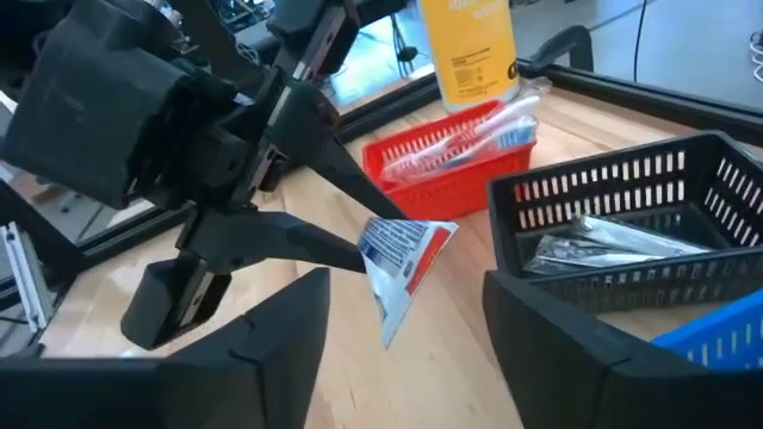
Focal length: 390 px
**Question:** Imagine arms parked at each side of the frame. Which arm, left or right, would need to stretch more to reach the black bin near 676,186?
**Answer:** left

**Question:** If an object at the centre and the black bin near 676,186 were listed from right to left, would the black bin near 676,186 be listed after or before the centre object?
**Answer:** before

